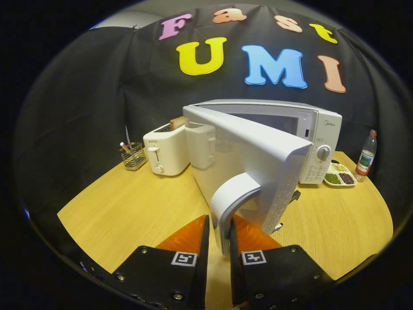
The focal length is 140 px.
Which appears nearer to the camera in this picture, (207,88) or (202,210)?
(202,210)

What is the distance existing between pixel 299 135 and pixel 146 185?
0.493m

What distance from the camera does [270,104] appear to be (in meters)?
0.279

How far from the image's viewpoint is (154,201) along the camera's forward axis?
1.183 ft

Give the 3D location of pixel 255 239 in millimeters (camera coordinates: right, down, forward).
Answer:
(36, 74, 83)

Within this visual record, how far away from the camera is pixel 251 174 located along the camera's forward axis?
0.116 metres

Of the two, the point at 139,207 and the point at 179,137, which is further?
the point at 179,137

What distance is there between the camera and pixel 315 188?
0.314 m

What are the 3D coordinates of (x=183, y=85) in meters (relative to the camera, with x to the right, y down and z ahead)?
(-0.144, -0.477, 0.744)

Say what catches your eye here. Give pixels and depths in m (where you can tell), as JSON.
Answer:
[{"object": "wooden table", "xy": [132, 210], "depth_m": 0.326}, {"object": "plate", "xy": [339, 177]}, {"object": "white microwave", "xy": [318, 133], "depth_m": 0.249}, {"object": "wire holder", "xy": [132, 155]}, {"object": "plastic bottle", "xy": [366, 157]}, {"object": "white toaster", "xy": [166, 150], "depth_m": 0.432}]

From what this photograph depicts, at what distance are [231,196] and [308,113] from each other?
306mm

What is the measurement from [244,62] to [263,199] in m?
0.804

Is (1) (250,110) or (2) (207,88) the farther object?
(2) (207,88)

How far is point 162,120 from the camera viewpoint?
0.872 metres

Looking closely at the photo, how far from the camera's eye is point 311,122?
0.854ft

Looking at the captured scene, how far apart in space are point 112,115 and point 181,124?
0.654 m

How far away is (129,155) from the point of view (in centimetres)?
53.9

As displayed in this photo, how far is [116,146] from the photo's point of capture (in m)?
0.864
